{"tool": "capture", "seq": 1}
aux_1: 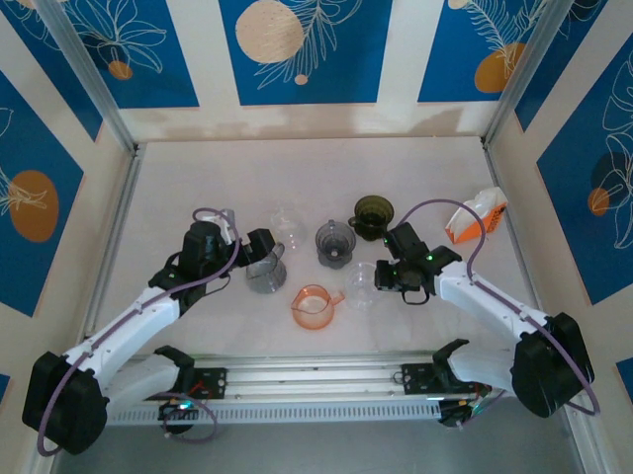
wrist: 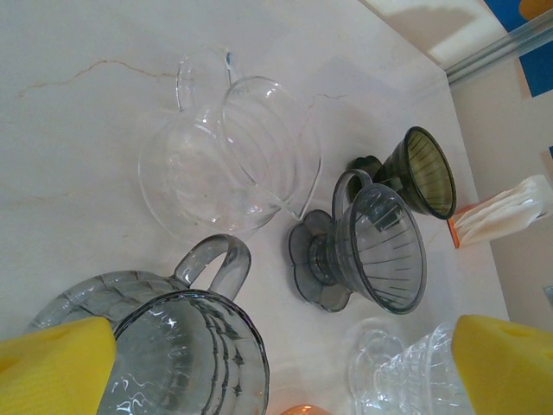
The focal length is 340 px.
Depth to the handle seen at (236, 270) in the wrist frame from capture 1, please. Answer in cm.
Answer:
17.0 cm
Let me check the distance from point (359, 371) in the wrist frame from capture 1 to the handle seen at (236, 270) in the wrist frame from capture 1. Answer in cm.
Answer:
22.8 cm
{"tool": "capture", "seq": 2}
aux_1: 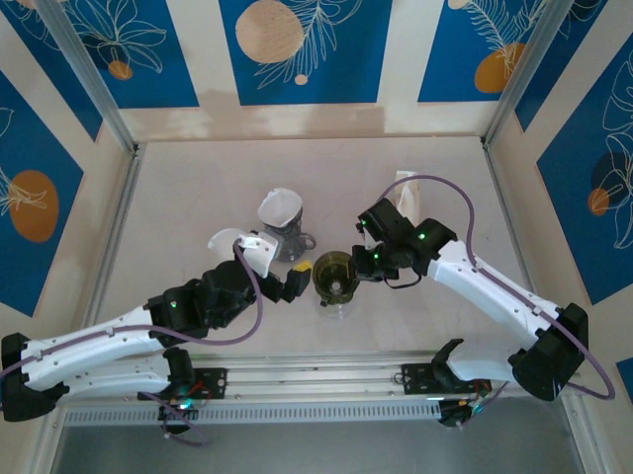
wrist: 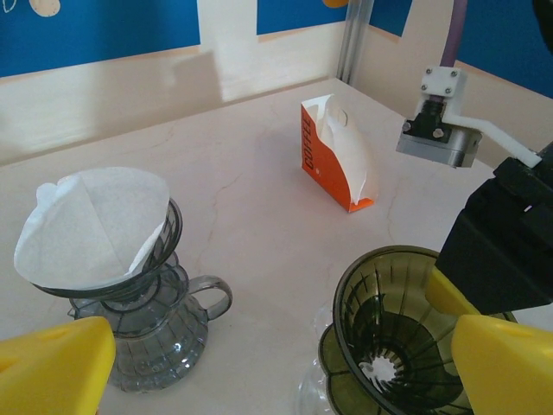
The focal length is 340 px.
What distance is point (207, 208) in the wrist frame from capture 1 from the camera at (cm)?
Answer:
26.1 cm
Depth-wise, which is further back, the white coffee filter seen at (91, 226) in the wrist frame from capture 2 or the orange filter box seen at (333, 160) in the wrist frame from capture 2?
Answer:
the orange filter box
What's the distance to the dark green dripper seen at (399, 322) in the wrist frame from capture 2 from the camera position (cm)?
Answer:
24.0 cm
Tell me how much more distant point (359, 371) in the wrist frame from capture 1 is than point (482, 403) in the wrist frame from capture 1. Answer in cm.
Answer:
24.8 cm
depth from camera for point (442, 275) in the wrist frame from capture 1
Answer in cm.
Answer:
49.7 cm
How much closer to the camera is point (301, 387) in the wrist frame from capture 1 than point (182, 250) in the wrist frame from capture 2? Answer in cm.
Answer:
16.6 cm
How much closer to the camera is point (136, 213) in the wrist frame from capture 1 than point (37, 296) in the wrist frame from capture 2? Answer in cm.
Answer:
15.4 cm
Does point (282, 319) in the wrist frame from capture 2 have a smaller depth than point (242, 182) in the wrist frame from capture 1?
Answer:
no
